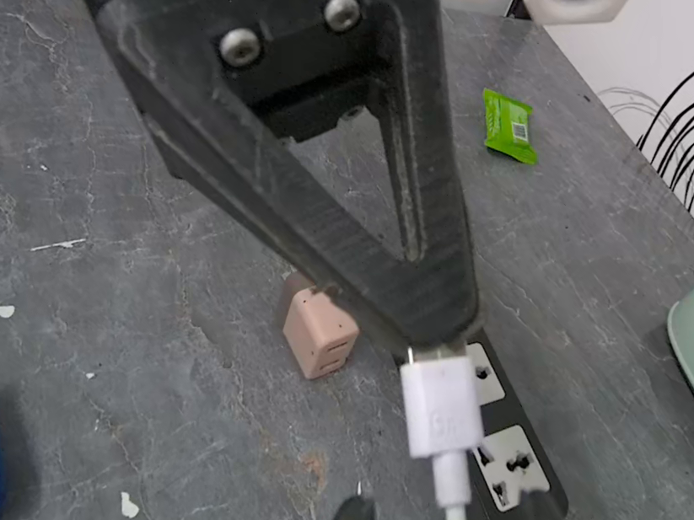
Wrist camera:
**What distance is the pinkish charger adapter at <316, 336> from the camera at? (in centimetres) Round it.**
The pinkish charger adapter at <316, 336> appears at a camera distance of 31 cm.

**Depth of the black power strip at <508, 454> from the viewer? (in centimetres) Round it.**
The camera is separated from the black power strip at <508, 454> by 30 cm.

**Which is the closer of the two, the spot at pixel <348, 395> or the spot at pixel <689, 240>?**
Comparing the spot at pixel <348, 395> with the spot at pixel <689, 240>, the nearer to the camera is the spot at pixel <348, 395>.

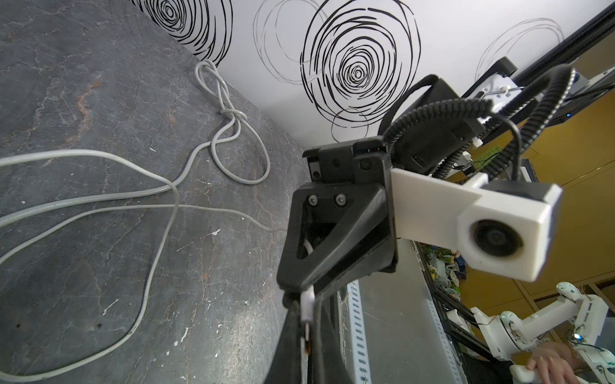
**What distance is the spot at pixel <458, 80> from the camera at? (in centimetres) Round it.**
The spot at pixel <458, 80> appears at a camera distance of 60 cm.

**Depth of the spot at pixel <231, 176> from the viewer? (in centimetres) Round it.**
The camera is separated from the spot at pixel <231, 176> by 39 cm.

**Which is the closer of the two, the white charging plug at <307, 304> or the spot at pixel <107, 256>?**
Comparing the white charging plug at <307, 304> with the spot at pixel <107, 256>, the nearer to the camera is the white charging plug at <307, 304>.

